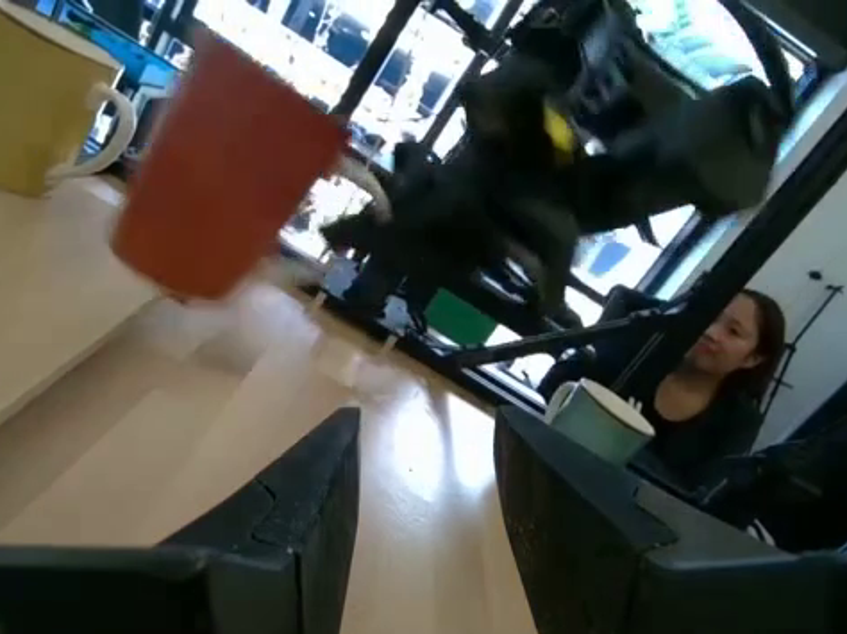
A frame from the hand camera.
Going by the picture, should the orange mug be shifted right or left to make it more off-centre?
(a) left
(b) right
a
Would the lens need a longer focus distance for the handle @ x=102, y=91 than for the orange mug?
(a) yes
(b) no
a
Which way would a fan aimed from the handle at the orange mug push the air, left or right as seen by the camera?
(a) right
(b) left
a
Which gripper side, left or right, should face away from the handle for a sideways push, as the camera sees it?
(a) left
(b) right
b
